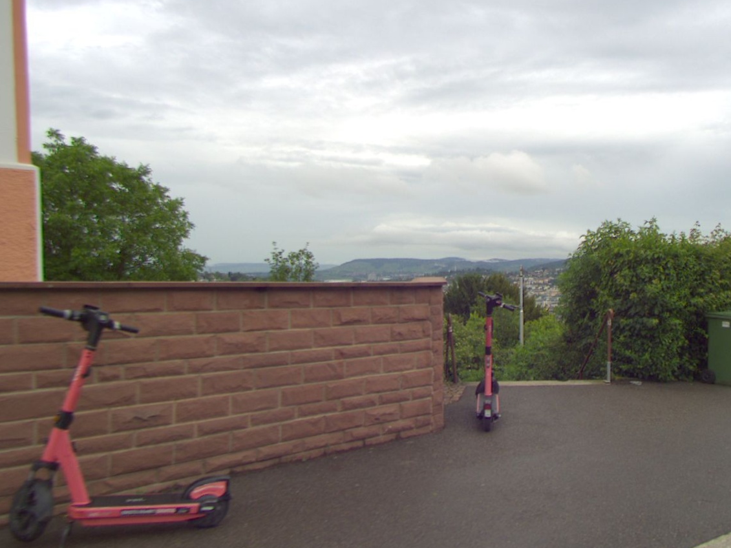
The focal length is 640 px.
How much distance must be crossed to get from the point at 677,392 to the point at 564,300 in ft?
10.8

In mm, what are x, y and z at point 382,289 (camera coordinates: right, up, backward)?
(167, -132, -5648)

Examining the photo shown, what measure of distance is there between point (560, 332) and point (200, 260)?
20.7m

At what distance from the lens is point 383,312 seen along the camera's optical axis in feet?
18.4

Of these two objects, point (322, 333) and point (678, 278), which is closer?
point (322, 333)

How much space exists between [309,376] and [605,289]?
521cm

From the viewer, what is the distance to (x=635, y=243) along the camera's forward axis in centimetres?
895

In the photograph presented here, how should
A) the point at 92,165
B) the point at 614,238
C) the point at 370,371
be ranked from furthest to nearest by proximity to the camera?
the point at 92,165, the point at 614,238, the point at 370,371

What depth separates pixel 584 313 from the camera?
1056 cm

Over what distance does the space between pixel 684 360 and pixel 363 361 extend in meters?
5.46

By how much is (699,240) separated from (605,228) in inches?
65.3

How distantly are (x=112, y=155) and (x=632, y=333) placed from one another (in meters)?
26.1

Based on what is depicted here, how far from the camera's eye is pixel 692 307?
8.55 meters

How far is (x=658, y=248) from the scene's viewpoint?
839 cm

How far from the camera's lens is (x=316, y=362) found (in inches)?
203

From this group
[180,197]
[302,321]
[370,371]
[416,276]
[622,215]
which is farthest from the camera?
[180,197]

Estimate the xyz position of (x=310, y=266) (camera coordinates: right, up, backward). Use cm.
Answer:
(-257, 33, -3141)

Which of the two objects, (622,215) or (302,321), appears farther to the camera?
(622,215)

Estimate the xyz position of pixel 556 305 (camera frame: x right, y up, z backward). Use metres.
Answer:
(3.31, -0.52, -10.77)

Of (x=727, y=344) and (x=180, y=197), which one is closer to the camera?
(x=727, y=344)

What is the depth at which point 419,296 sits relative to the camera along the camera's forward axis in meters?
5.89

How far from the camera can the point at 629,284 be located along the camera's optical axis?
8.50 metres

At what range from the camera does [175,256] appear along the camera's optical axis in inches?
1095
